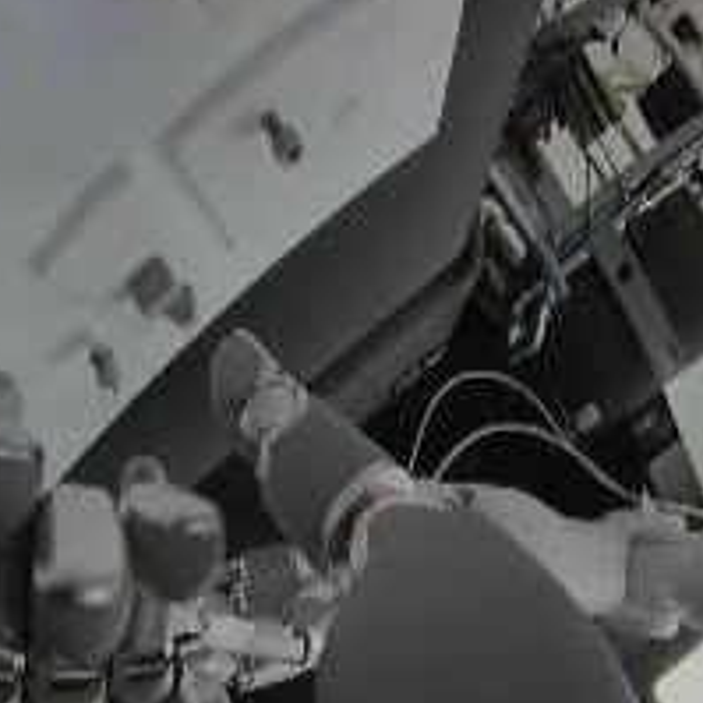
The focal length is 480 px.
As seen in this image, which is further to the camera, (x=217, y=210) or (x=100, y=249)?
(x=217, y=210)

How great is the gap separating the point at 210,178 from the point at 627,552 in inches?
19.11

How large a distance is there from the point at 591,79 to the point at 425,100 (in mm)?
1217

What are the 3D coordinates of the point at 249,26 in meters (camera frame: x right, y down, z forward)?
(-0.032, -0.097, 0.164)

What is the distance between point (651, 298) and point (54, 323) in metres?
1.251

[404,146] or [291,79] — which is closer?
[291,79]

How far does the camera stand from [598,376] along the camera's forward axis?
1.170m

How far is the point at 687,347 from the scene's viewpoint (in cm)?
107.5

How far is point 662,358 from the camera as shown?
3.529 feet

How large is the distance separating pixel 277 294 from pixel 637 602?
44.0 cm

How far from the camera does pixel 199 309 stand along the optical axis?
0.983 ft

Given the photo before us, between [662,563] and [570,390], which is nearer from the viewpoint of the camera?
[662,563]

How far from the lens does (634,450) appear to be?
341.7 centimetres

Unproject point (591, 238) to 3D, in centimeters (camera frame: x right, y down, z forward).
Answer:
(58.3, -24.7, 112.9)

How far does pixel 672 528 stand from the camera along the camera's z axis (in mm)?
450

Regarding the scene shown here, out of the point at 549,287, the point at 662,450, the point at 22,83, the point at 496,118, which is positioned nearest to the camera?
the point at 22,83

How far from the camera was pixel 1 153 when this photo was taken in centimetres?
12.1

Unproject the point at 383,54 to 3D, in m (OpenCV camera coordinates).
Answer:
(0.018, -0.117, 0.228)

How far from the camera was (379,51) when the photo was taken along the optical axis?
0.224 metres

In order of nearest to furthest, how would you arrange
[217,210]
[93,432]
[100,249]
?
[100,249]
[217,210]
[93,432]

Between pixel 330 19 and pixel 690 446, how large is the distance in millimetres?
4126

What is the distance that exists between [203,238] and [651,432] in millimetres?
4050

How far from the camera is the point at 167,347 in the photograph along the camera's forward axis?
1.014 feet
